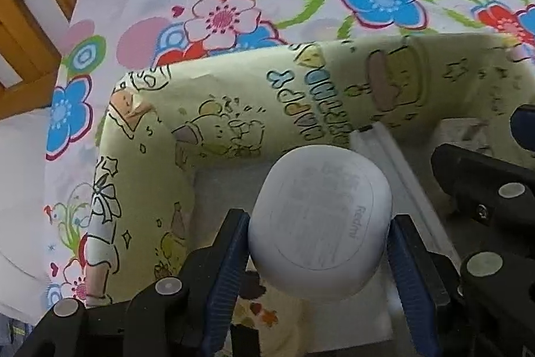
Let's figure out how wide the pale grey earbud case is.
Answer:
4.3 centimetres.
Can you tell how far the open yellow box is from the camera?
Answer:
16.5 centimetres.
For the log: distance between the pale grey earbud case at x=322, y=221 and the open yellow box at x=255, y=104?
Answer:
7.7 centimetres.
